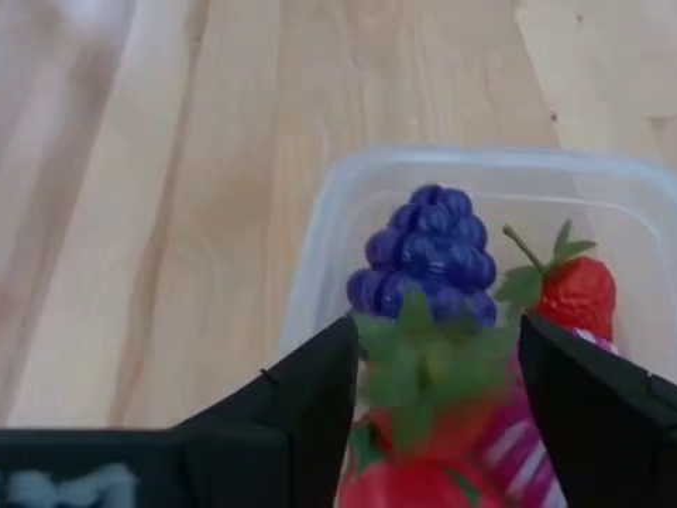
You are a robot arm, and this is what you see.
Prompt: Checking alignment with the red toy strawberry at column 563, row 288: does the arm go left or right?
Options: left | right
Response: right

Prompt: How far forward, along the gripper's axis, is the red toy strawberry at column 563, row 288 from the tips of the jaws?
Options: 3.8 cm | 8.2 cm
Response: 3.8 cm

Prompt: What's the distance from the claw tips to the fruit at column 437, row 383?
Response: 1.1 cm

